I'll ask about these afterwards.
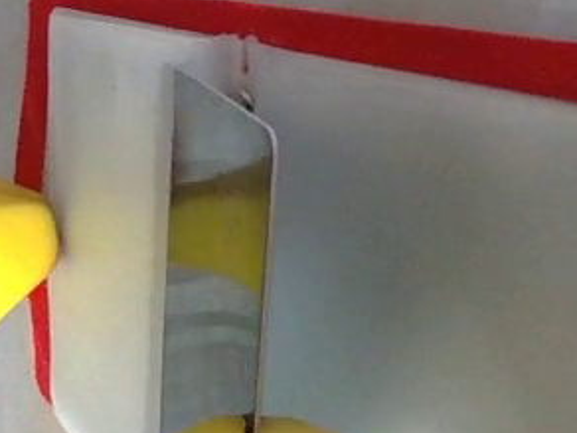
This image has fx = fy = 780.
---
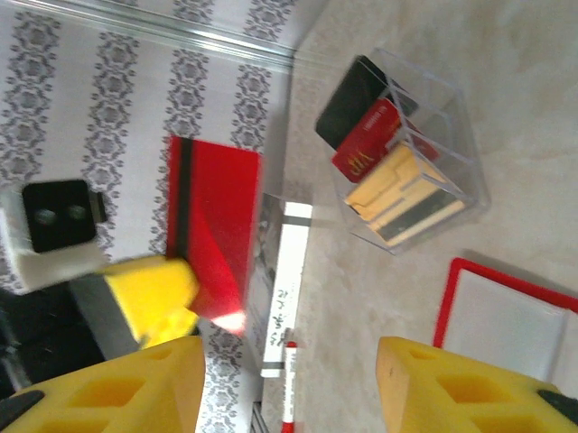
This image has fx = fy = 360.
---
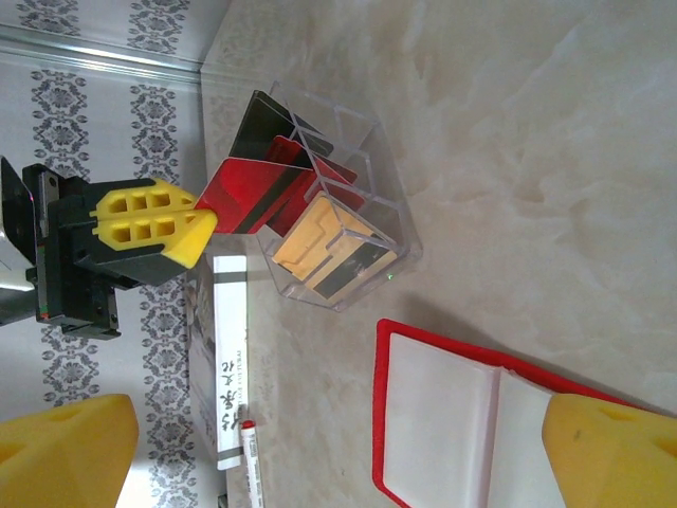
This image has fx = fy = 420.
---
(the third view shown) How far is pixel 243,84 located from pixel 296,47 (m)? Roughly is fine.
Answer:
Estimated: 0.15 m.
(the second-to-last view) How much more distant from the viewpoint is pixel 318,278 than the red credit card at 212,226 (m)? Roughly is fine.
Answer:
0.31 m behind.
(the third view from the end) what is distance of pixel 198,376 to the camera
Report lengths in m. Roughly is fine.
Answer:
Somewhere near 0.13 m.
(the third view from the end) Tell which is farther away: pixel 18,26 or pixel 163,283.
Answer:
Pixel 18,26 sits farther back.
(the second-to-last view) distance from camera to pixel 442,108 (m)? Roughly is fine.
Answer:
Maybe 0.26 m.
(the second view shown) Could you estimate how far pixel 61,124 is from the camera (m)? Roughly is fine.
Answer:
Pixel 61,124 sits about 0.64 m away.
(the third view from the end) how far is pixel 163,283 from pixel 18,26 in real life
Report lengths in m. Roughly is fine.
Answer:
It's about 0.09 m.
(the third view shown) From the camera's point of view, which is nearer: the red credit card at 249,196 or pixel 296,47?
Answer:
The red credit card at 249,196.
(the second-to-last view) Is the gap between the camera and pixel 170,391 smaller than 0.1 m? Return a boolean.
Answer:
true
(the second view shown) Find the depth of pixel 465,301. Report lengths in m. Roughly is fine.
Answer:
0.22 m.
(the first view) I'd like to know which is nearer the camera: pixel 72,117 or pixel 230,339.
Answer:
Pixel 230,339, I think.
